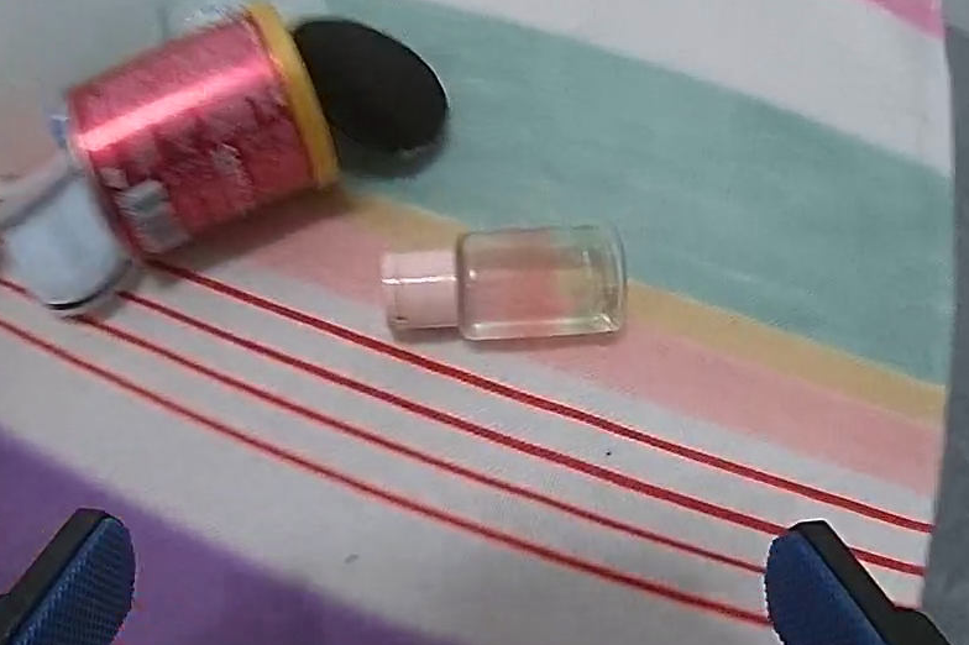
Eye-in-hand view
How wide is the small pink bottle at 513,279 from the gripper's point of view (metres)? 0.028
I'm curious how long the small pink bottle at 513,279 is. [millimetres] 65
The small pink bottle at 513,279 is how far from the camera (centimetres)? 19.6
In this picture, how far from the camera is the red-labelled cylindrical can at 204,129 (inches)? 7.0
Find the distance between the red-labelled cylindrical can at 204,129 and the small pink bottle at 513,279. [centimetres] 8.7
